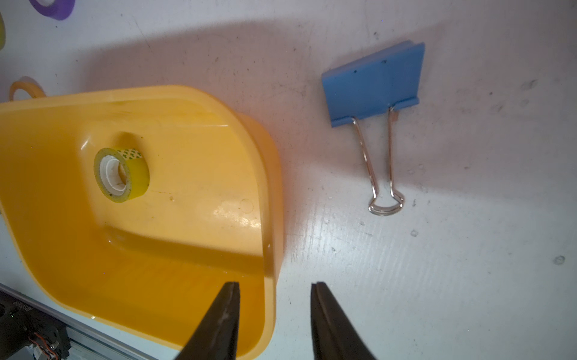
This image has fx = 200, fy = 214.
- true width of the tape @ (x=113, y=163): 51 millimeters.
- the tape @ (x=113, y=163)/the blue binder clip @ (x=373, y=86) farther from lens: The tape.
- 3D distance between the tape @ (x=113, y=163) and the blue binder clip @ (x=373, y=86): 231 millimeters.
